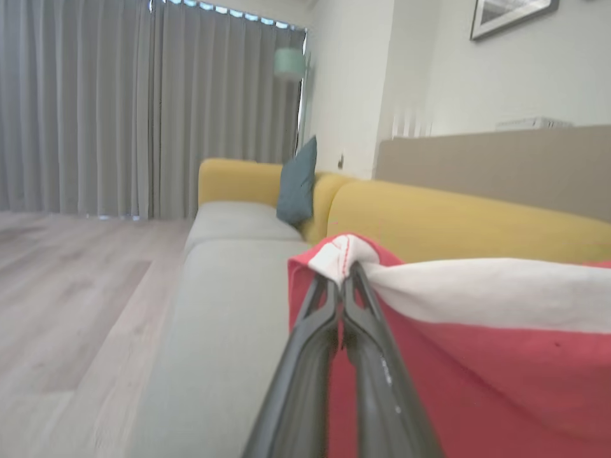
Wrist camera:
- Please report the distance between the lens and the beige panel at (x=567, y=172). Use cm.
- 71.1 centimetres
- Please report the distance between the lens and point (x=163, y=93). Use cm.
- 315.5 centimetres
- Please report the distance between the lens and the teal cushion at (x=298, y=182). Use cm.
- 171.8 centimetres
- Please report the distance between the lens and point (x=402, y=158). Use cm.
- 148.2 centimetres
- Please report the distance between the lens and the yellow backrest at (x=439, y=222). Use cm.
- 74.5 centimetres
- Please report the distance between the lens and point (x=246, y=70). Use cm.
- 330.8 centimetres
